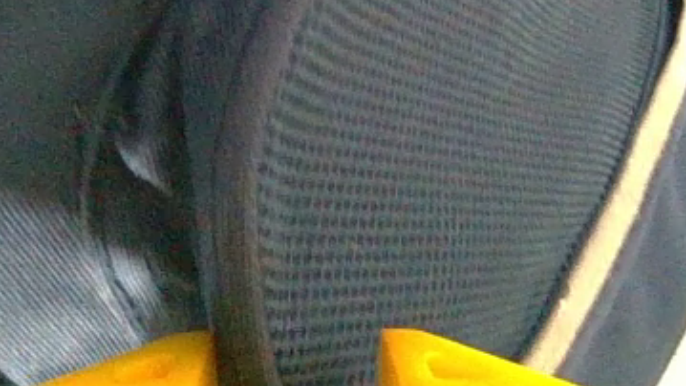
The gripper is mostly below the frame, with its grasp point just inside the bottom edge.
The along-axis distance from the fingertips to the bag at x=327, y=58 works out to 1.0 in.
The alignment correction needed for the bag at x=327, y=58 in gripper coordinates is 0.2 in right and 1.2 in up.
